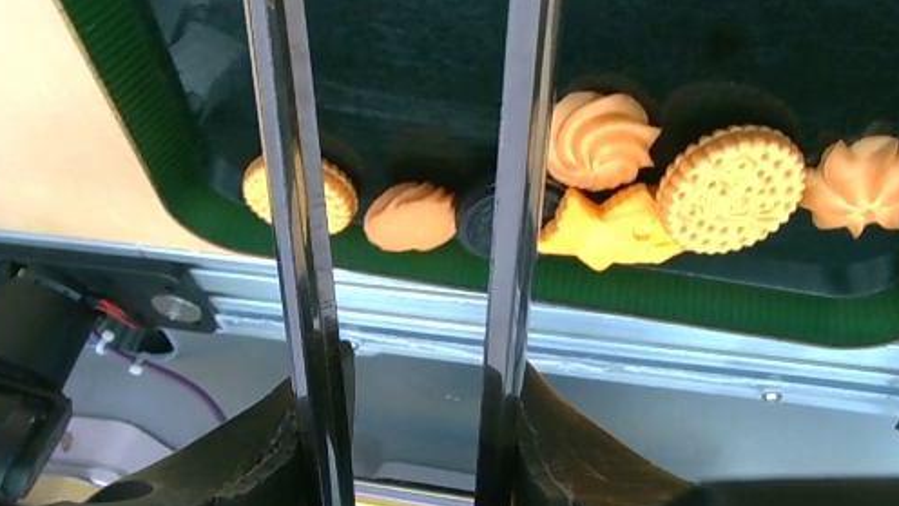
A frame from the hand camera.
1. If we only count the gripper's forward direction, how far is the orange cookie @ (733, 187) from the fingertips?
In the pointing direction, the distance still to close between the jaws and the orange cookie @ (733, 187) is 3.4 in.
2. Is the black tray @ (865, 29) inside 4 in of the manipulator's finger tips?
nope
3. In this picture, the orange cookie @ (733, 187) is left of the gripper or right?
The orange cookie @ (733, 187) is positioned to the gripper's right.
